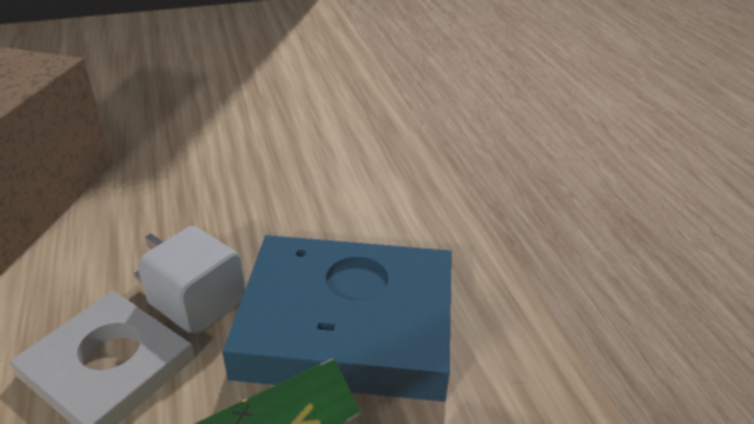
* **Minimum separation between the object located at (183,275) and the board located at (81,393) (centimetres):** 0.6
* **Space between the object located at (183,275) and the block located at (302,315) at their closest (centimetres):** 0.5
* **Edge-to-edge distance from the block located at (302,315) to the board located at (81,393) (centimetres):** 2.0
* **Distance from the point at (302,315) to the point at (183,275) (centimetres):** 6.3
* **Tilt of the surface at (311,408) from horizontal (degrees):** 28
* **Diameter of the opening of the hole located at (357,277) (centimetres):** 3.4
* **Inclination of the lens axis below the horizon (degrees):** 39
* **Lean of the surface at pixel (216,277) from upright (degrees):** 0
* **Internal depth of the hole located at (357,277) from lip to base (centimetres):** 0.5
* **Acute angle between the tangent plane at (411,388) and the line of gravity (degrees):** 0
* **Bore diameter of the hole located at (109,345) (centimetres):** 3.0
